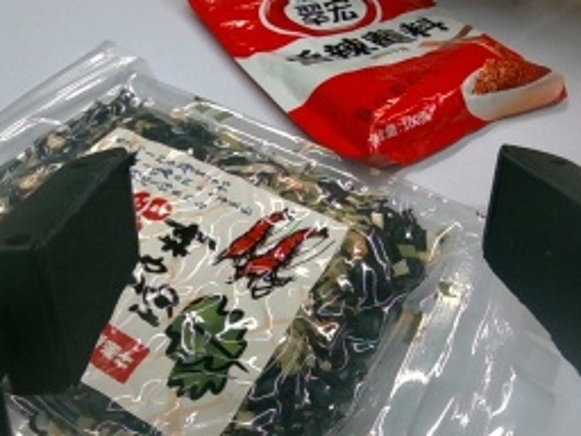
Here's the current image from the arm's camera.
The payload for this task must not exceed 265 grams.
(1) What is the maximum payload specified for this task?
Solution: The maximum payload specified is 265 grams.
(2) depth from camera for the point at (x=275, y=400)
Answer in centimeters.
Solution: 15.2 centimeters
(3) Quick one: the point at (x=123, y=321) or the point at (x=541, y=112), which is farther out from the camera?
Solution: the point at (x=541, y=112)
(4) The red packet @ (x=368, y=53) closer than the bag @ (x=221, y=291)? Write 1 for yes and 0 for no.
Solution: 0
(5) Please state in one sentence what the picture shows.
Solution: The picture shows two packaged goods, apparently food products, resting on a pale surface between the dark fingers of a gripper.
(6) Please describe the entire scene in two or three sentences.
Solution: A clear plastic packet filled with dark and pale dried pieces lies on a whitish surface, with a cream label bearing illustrations and East Asian writing. A red and white packet with similar writing lies behind it. Two dark gripper fingers extend into view from the left and right edges.
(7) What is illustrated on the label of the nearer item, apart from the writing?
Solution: The label shows red shrimp-like creatures and a green leafy shape.
